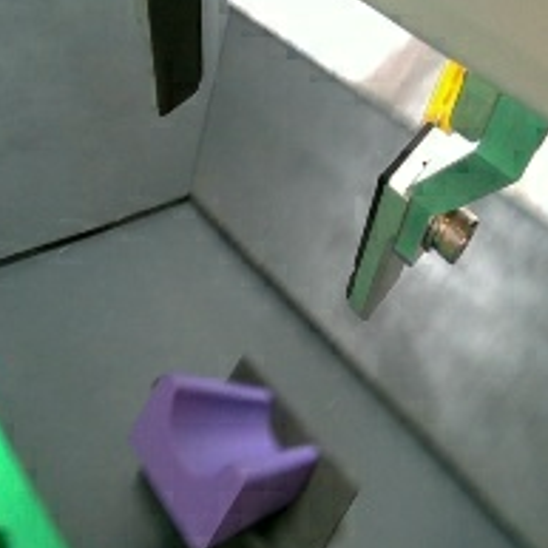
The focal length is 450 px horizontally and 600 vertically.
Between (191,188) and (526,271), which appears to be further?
(191,188)

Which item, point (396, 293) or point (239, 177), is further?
point (239, 177)

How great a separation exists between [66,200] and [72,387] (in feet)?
0.541

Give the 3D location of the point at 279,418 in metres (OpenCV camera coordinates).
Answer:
(0.004, 0.086, 0.354)

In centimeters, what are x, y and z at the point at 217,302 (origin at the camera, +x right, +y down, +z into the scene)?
(-6.0, 2.2, 46.4)

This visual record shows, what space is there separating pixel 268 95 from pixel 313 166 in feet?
0.326

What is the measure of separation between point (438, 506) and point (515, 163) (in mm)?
332

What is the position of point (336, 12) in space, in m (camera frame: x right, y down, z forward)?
(0.087, -0.277, 0.632)

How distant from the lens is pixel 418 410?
0.436 metres

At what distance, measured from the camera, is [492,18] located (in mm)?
82

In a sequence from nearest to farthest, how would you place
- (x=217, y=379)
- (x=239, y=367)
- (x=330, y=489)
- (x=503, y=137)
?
(x=503, y=137), (x=330, y=489), (x=239, y=367), (x=217, y=379)

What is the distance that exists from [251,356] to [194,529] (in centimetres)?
23.2

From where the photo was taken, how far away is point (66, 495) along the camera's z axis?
0.955 feet

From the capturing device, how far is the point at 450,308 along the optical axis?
453 mm

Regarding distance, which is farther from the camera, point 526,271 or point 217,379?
point 526,271

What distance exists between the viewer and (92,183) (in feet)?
1.505

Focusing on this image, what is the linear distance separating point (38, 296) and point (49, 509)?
0.531 feet

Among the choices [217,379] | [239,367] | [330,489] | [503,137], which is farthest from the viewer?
[217,379]

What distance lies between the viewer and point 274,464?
9.69 inches

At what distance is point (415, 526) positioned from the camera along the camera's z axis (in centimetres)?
37.4

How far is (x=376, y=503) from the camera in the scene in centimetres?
37.4

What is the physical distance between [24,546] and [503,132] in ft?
0.824

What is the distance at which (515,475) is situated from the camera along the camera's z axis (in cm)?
40.7
